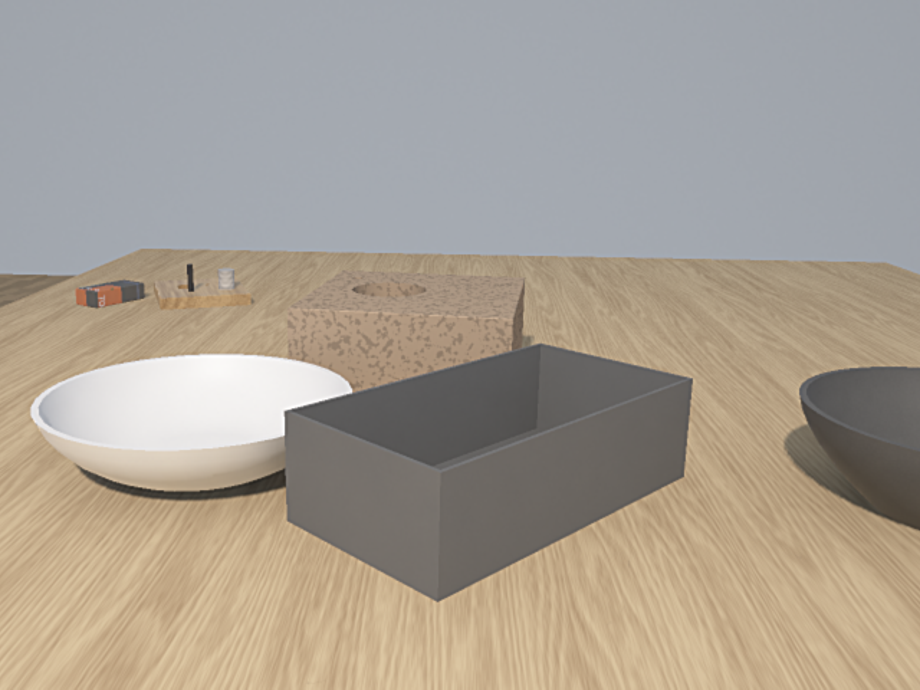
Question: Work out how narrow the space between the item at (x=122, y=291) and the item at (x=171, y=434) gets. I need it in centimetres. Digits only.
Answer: 29.4

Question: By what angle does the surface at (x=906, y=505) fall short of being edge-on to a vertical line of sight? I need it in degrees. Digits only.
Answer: 42

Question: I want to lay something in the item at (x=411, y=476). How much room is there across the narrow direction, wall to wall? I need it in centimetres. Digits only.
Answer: 7.9

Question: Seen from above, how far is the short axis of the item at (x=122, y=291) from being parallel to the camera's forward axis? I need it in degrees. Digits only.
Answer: 60

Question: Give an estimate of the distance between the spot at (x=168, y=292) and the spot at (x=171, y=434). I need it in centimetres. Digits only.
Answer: 33.4

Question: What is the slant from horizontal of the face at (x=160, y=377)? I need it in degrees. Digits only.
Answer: 58

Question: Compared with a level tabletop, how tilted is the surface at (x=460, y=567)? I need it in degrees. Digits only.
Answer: 90

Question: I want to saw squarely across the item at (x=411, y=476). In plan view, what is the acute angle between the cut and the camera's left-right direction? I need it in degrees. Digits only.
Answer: 42

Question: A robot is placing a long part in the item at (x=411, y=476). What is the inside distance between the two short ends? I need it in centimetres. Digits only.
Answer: 15.3

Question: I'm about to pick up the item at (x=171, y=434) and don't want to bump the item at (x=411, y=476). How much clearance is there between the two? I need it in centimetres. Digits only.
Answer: 0.6

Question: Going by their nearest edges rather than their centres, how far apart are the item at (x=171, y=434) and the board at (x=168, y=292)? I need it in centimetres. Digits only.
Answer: 27.2

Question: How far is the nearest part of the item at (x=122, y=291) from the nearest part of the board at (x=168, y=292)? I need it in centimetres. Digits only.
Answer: 0.9

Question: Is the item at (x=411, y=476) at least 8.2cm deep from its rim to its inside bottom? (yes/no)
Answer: no

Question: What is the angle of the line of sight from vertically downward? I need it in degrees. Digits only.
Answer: 76

